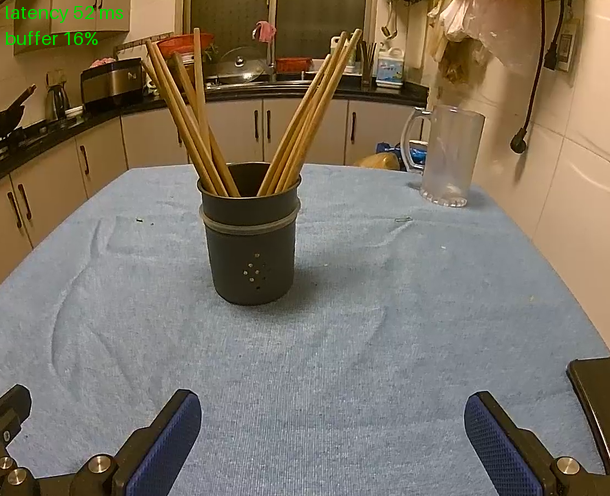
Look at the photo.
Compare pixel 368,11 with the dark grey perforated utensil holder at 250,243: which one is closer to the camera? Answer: The dark grey perforated utensil holder at 250,243
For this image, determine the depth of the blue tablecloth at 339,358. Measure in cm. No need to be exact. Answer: 23 centimeters
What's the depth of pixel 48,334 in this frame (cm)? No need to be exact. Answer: 24 centimeters
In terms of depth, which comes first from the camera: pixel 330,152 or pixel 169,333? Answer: Pixel 169,333
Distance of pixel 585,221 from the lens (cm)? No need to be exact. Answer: 41 centimeters
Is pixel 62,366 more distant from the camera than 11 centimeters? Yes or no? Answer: Yes
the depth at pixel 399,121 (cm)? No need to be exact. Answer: 138 centimeters
